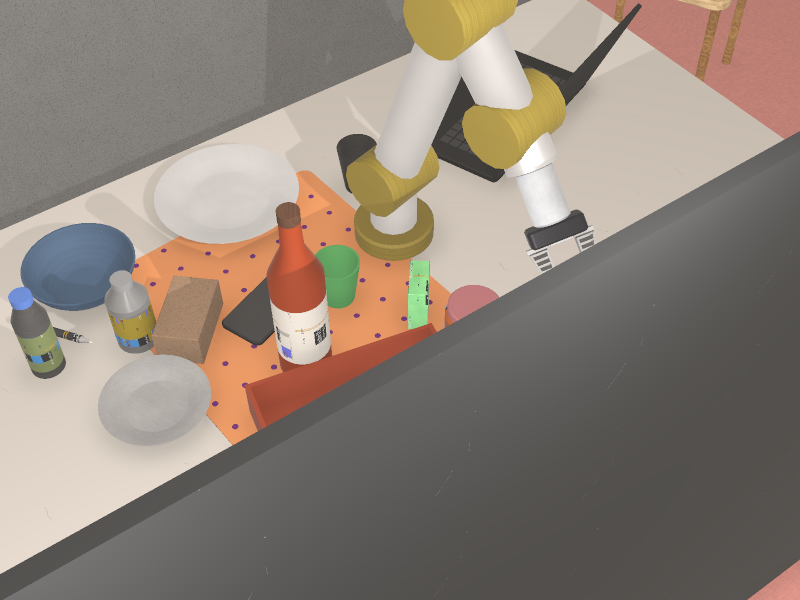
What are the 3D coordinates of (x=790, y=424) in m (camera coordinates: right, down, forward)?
(0.596, 0.190, 1.667)

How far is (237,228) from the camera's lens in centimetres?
174.2

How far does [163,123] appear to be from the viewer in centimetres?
194.1

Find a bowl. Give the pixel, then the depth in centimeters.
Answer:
(76, 265), 169.3 centimeters

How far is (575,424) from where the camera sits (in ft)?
3.854

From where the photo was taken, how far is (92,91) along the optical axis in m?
1.811

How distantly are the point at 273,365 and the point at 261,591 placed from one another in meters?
0.603

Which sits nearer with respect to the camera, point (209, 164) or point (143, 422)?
point (143, 422)

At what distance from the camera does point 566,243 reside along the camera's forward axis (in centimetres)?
172.3

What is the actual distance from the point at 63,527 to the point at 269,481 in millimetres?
634

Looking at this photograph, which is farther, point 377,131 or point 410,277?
point 377,131

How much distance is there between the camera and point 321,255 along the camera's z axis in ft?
5.303

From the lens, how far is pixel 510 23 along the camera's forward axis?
2.111 metres

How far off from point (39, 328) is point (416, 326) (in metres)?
0.528

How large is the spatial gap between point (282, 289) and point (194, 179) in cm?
48.9

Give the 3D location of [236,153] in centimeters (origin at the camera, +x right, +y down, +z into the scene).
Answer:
(-27.6, -24.8, 184.4)

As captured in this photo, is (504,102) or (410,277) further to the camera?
(410,277)

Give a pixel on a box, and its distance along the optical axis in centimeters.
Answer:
[188,318], 155.5 centimeters

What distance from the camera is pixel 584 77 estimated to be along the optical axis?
1847 millimetres
